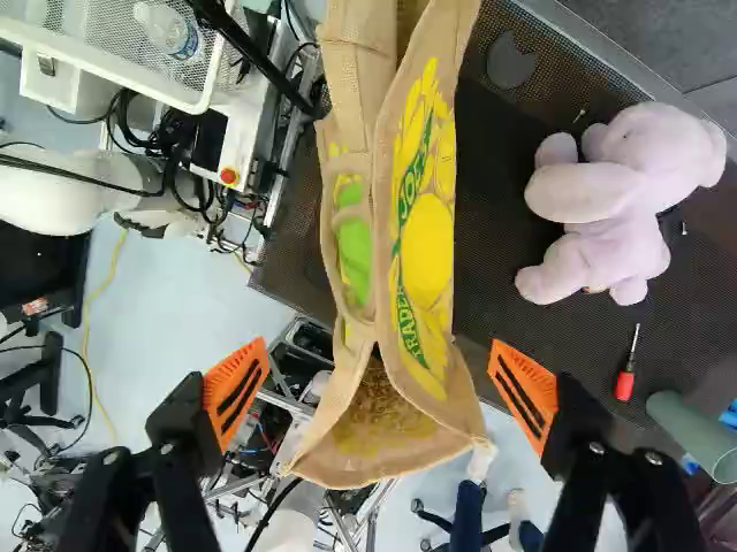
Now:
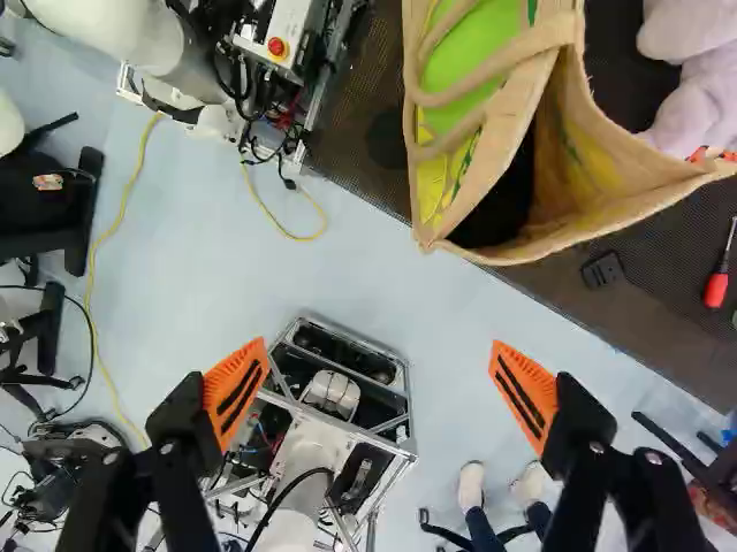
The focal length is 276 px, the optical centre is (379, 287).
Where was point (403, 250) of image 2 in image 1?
hidden
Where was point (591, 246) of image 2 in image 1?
hidden
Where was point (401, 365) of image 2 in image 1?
hidden
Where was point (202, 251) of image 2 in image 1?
[187, 303]
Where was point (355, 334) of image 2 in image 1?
hidden
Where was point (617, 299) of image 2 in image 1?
hidden
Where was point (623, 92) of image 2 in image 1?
[520, 229]
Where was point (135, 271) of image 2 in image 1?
[127, 322]
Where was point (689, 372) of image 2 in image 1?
hidden
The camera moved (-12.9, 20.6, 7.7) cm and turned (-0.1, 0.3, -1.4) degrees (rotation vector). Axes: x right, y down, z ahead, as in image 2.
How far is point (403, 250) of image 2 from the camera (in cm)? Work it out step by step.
Match in image 1: hidden, so can't triangulate
Depth by eye ~ 114.1 cm
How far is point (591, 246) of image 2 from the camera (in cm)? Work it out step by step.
Match in image 1: hidden, so can't triangulate
Depth by eye ~ 49.1 cm
